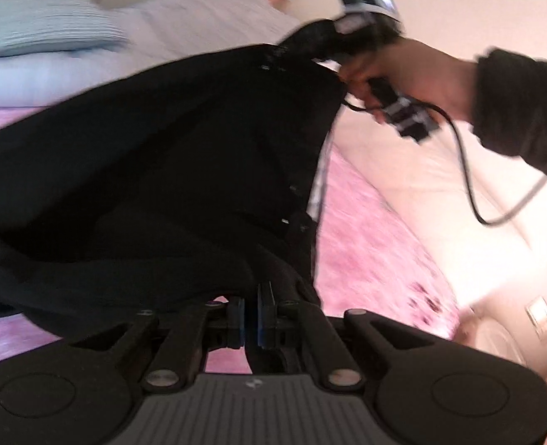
1. The spot at 30,88 vs the spot at 485,254: is the first one nearer the camera? Write 1 for yes and 0 for no.
1
2. What's the distance to the spot at 55,438 from the camera position? Use mm.
35 mm.
3. Is the spot at 133,55 nearer to the point the photo was taken from than the spot at 97,420? Write 1 for yes and 0 for no.
0
4. How far is it from the spot at 485,254 over to the spot at 331,283? Use mm.
680 mm.
5. The spot at 465,203 is how far from the camera? Use mm.
900 mm.
